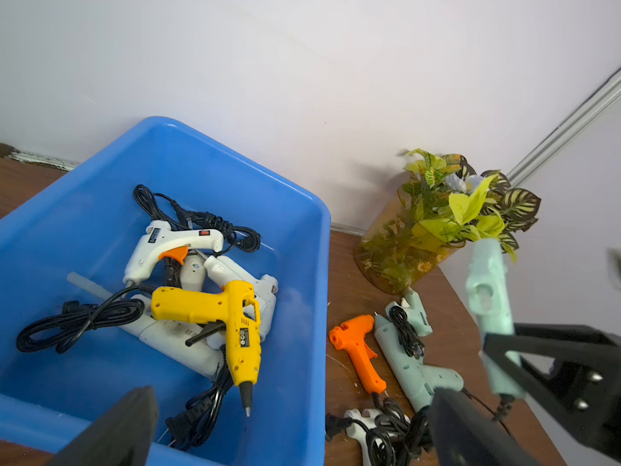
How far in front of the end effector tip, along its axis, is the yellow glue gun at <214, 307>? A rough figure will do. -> 181 mm
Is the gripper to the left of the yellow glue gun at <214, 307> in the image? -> no
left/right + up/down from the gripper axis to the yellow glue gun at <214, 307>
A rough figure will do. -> left 79 mm, then down 124 mm
